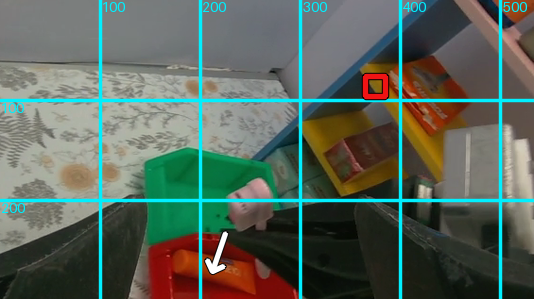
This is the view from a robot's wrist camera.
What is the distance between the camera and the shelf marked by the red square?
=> 479 millimeters or so.
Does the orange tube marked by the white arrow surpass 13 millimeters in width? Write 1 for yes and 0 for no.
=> 1
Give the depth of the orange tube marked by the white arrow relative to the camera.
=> Estimated at 457 millimeters.
